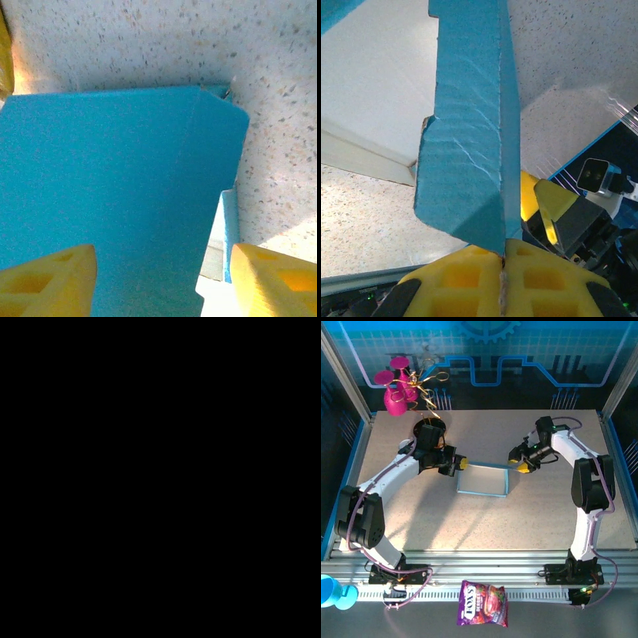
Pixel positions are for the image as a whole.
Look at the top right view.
what depth is the spot at pixel (454, 23) at
Give it in inches. No need to be exact. Digits only. 3
Figure out the depth difference between the spot at pixel (399, 164) and the closer box @ (473, 131)
Give it in inches. No need to be exact. Digits only. 8
i need the depth for the spot at pixel (622, 62)
Give it in inches. No need to be exact. Digits only. 17
For the log: distance between the spot at pixel (564, 137) and the spot at pixel (454, 23)? Give it in inches. No need to be exact. Digits only. 20
Would you say the spot at pixel (574, 152) is behind the spot at pixel (475, 280), depth-wise, from the camera's view? Answer yes or no. yes
